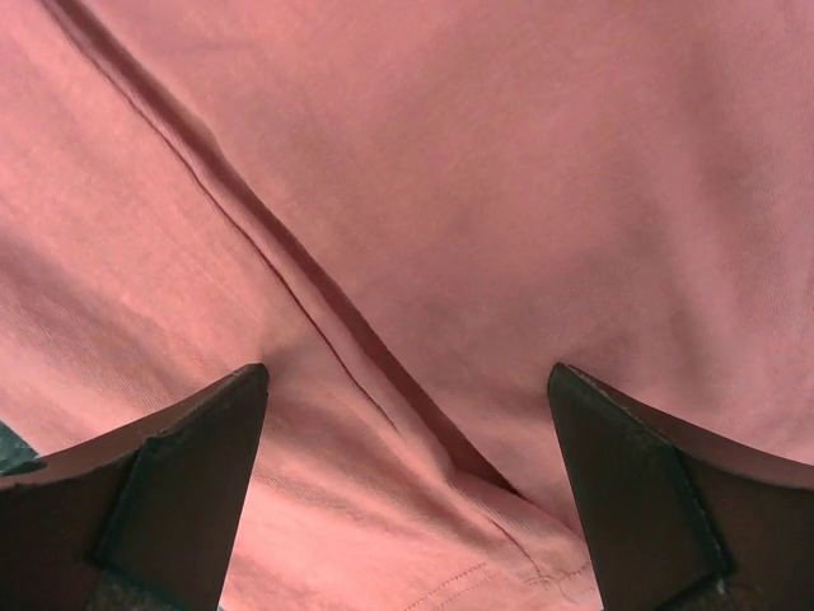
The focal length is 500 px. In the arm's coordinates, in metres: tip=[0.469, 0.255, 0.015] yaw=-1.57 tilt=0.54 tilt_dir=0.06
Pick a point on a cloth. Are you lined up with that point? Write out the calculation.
Cloth: at (405, 204)
Where the gripper would land: (406, 374)
Offset right in the picture: about 0.001 m
Offset up in the picture: about 0.050 m
Picture right, in the arm's axes = (cos(yaw), sin(yaw)) = (cos(-1.57), sin(-1.57)) = (0.001, -1.000)
Picture up, in the arm's axes = (-sin(yaw), cos(yaw)) = (1.000, 0.001)
Move = offset right * picture right + offset up * picture up = 0.001 * (0.001, -1.000) + 0.050 * (1.000, 0.001) = (0.050, -0.001) m
Target = tip + move = (0.469, 0.255) + (0.050, -0.001) = (0.519, 0.254) m
Distance to move = sqrt(0.050^2 + (-0.001)^2) = 0.050 m
Lined up (within 0.02 m)? 0.050 >= 0.02, so no
